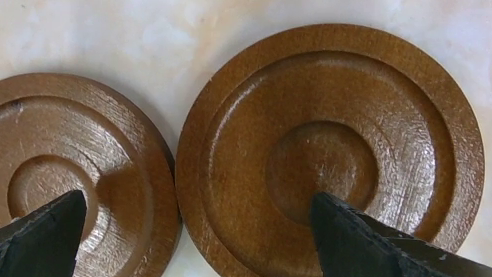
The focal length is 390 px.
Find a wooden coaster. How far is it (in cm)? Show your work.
Position in the image: (342, 111)
Edge pixels: (189, 230), (462, 93)
Apparent span = √((462 − 189)² + (230 − 93)²) = 305 px
True span ≈ 10.8 cm
Distance = focal length × true span / apparent span = 390 × 10.8 / 305 = 13.8 cm
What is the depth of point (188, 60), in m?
0.154
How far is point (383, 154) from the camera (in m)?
0.141
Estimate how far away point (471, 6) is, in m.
0.136
